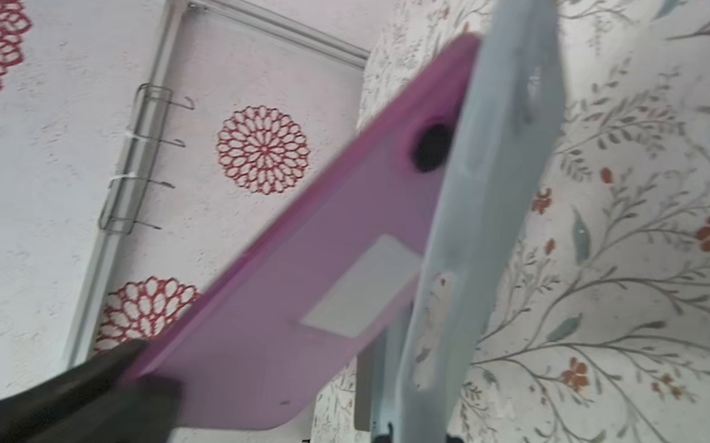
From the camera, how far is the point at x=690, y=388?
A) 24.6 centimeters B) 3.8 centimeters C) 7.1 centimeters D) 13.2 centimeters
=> D
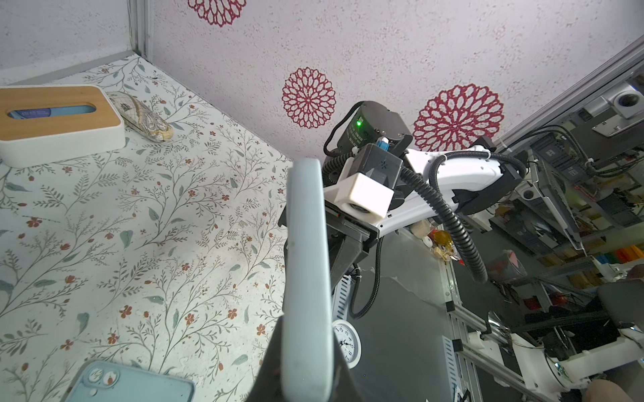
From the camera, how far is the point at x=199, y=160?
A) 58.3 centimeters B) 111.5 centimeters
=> A
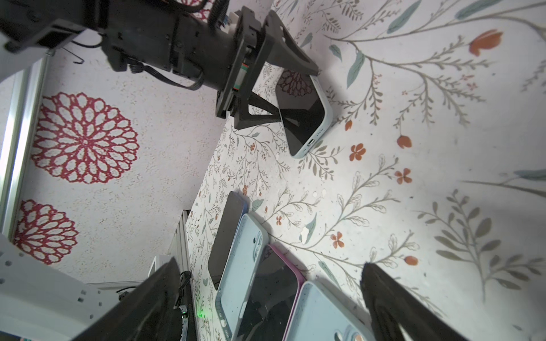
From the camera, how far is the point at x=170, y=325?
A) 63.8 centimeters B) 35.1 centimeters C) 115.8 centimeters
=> B
